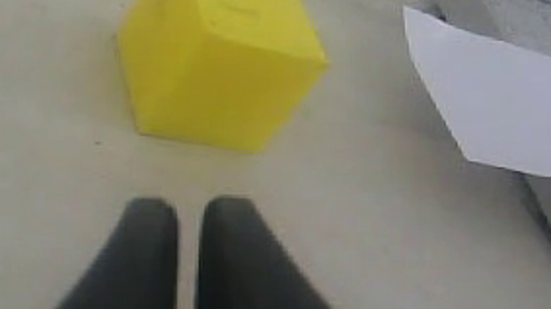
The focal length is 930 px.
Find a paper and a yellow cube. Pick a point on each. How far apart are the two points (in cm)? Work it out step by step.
Paper: at (530, 111), depth ≈ 50.5 cm
Yellow cube: at (219, 47), depth ≈ 36.5 cm
Gap in the image plane ≈ 17.5 cm
Depth gap = 50.5 − 36.5 = 14.0 cm
Distance = √(gap in the image plane² + depth gap²) = √(17.5² + 14.0²) = 22.4 cm
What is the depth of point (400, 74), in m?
0.541
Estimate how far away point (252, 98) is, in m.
0.391
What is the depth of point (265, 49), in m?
0.372
